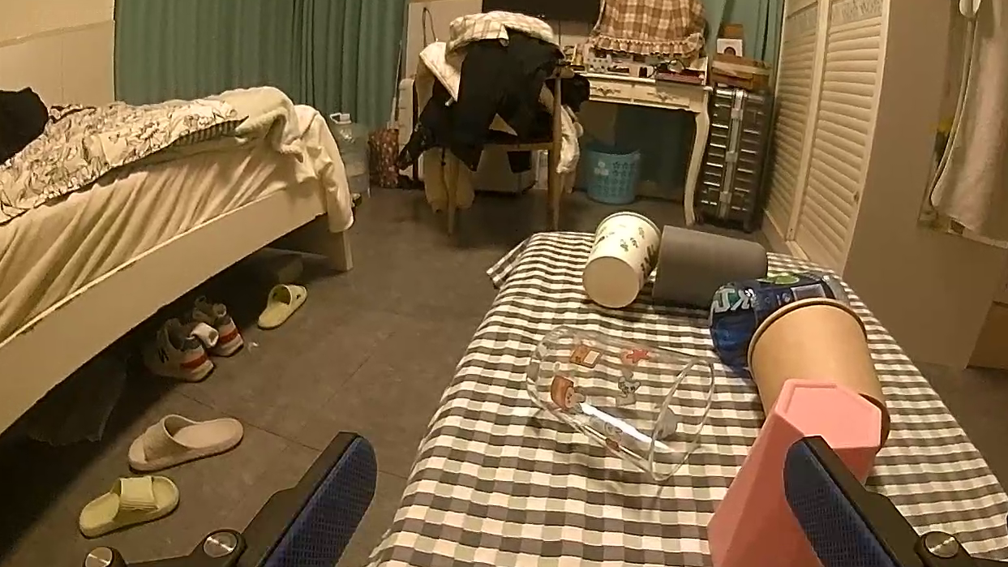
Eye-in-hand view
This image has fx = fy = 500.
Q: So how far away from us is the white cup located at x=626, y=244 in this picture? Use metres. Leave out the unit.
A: 0.447
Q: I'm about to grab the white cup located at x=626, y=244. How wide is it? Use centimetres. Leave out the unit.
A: 5.6
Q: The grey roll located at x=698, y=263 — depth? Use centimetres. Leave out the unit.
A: 43.7
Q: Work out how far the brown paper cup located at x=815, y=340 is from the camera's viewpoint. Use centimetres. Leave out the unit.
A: 27.8
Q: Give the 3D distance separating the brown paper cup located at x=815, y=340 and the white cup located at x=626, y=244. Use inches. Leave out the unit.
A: 8.2
